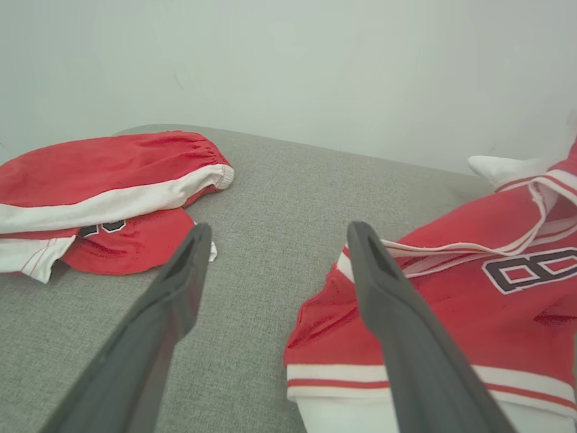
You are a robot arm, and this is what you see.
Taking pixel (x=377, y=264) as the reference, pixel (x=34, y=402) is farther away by seven centimetres.
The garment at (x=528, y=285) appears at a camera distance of twenty-one centimetres.
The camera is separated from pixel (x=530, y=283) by twenty-one centimetres.
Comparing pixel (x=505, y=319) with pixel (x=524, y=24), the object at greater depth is pixel (x=524, y=24).
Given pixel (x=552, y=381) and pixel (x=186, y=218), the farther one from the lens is pixel (x=186, y=218).
